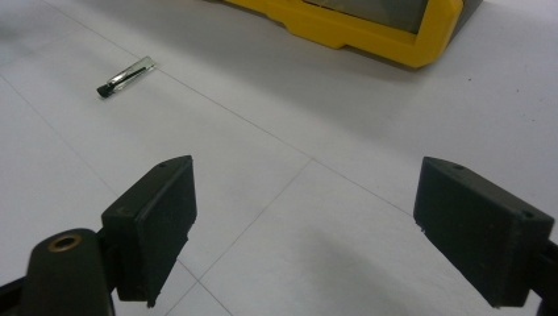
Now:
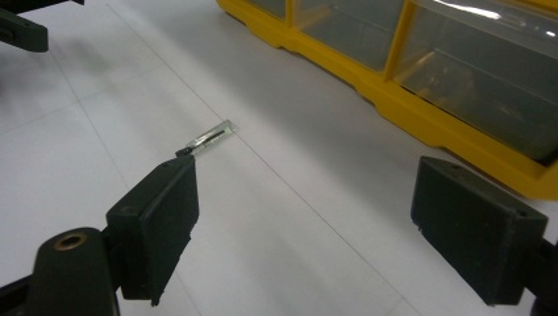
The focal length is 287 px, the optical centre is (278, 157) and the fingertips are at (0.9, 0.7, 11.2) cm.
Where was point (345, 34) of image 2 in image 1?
out of view
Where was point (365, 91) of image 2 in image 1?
[274, 13]
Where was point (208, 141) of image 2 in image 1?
[130, 77]
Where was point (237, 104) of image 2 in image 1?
[156, 47]
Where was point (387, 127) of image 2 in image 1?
[300, 42]
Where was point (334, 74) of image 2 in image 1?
[247, 7]
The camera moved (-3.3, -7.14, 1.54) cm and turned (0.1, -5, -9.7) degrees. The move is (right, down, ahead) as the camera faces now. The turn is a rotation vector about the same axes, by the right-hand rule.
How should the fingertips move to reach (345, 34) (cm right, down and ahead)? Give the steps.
In image 1: out of view, so can't triangulate
Depth by eye ≈ 24.5 cm
Right of the camera = (x - centre x) · depth / focal length = (345 - 278) · 24.5 / 287 = 5.7 cm
Down from the camera = (y - centre y) · depth / focal length = (34 - 157) · 24.5 / 287 = -10.5 cm
From the fingertips = (right, down, depth) - fingertips = (5.7, -10.5, 24.5) - (0.9, 0.7, 11.2) = (4.8, -11.2, 13.3) cm
Is that point where the fingertips would close? no
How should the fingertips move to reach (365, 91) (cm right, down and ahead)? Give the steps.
In image 1: (274, 13)
Lens distortion: small
With the camera's turn undone = (274, 13) rotated by (-0.1, 5, 9.7) degrees = (323, 16)
Parallax in y = 16 - 91 = -75 px
Pixels from centre = 16 - 157 = -141 px
Depth = (focal length · move down - pixels from centre · move ahead) / parallax = (287 · (-7.14) - (-141) · 1.54) / (-75) = (-2049.18 - (-217.14)) / (-75) = -1832.04 / (-75) = 24.4 cm
Right of the camera = (x - centre x) · depth / focal length = (365 - 278) · 24.4 / 287 = 7.4 cm
Down from the camera = (y - centre y) · depth / focal length = (91 - 157) · 24.4 / 287 = -5.6 cm
From the fingertips = (right, down, depth) - fingertips = (7.4, -5.6, 24.4) - (0.9, 0.7, 11.2) = (6.5, -6.3, 13.2) cm
Is that point where the fingertips would close? no
